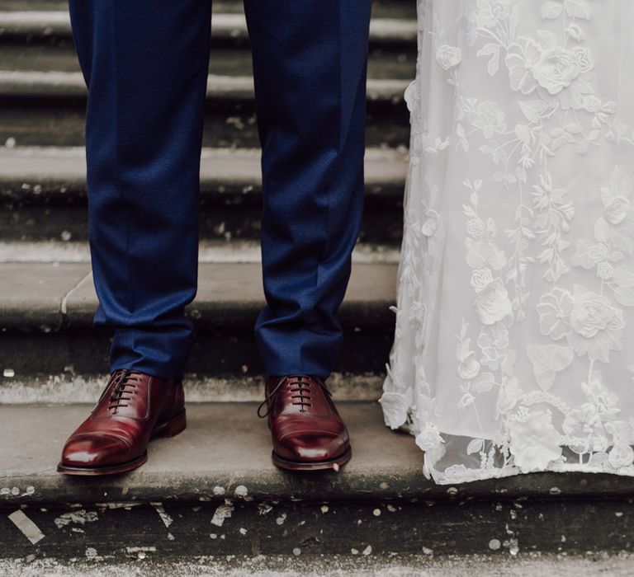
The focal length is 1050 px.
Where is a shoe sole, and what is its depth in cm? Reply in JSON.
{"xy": [134, 463], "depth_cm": 131.8}
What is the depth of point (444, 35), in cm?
131.4
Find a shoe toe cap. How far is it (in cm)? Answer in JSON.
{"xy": [94, 451], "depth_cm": 128.4}
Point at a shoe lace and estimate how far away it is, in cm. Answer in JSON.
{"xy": [296, 388], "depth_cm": 136.5}
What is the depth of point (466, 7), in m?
1.28
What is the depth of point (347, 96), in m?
1.33
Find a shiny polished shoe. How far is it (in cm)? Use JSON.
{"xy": [125, 424], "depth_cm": 131.4}
